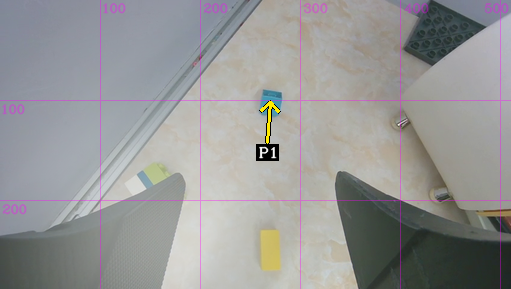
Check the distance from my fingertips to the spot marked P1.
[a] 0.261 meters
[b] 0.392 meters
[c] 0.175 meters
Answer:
a
